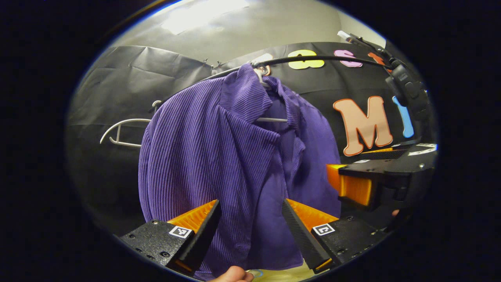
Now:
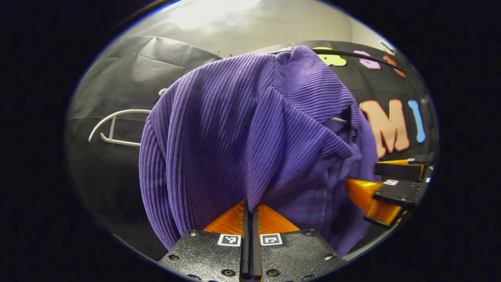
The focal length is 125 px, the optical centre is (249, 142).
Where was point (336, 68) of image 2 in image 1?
[313, 70]
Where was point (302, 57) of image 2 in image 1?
[244, 74]
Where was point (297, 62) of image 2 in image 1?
[240, 79]
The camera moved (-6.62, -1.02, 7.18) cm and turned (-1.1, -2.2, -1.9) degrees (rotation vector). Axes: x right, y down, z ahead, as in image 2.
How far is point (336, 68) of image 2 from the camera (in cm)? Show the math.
Match in image 1: (313, 70)
Lens distortion: too large to triangulate
Depth ≈ 43.3 cm
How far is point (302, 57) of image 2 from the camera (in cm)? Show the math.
Match in image 1: (244, 74)
Lens distortion: too large to triangulate
Depth ≈ 11.1 cm
